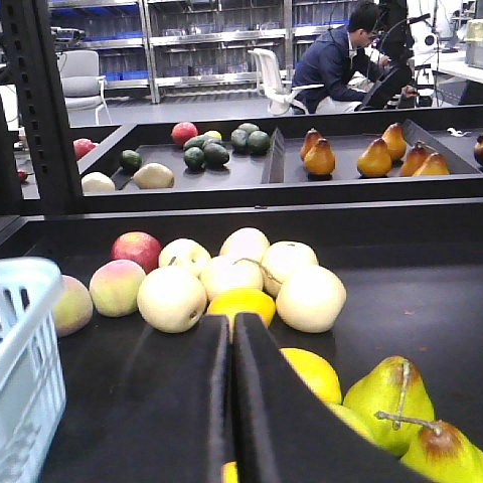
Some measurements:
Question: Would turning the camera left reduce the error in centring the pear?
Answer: No.

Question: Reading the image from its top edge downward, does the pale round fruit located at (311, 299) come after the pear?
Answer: Yes.

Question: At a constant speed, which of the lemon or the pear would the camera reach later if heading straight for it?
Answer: The pear.

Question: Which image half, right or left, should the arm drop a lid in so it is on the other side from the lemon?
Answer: Left.

